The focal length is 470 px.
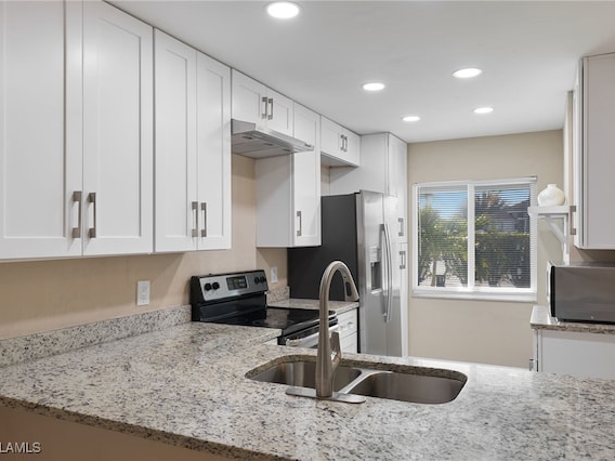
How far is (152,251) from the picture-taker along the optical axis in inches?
84.5

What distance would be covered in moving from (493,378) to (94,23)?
1999mm

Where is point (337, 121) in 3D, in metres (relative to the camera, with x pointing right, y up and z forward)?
(0.25, 0.93, 3.99)

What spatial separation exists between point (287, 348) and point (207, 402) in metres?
0.65

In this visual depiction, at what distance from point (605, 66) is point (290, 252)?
2.47 metres

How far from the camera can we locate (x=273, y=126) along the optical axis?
10.3ft

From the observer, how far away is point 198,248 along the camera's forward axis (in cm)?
245

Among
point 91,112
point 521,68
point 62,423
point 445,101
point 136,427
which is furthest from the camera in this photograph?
point 445,101

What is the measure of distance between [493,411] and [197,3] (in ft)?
6.24

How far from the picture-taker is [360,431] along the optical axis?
45.2 inches

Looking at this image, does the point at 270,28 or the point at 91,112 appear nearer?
the point at 91,112

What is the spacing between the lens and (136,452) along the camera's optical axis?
1404 mm

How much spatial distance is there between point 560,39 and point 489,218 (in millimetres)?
2635

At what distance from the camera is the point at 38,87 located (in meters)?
1.64

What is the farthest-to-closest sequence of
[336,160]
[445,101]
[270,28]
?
[336,160] > [445,101] > [270,28]

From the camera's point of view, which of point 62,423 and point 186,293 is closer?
point 62,423

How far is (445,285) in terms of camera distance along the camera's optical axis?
195 inches

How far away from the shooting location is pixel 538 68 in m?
2.74

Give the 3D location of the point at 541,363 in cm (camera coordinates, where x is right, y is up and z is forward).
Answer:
(139, -79, 277)

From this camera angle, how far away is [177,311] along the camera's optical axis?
8.71 feet

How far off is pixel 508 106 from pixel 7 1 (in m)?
3.23

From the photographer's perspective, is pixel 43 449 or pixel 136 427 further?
pixel 43 449

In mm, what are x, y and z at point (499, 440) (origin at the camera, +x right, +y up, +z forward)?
(446, -489, 1083)
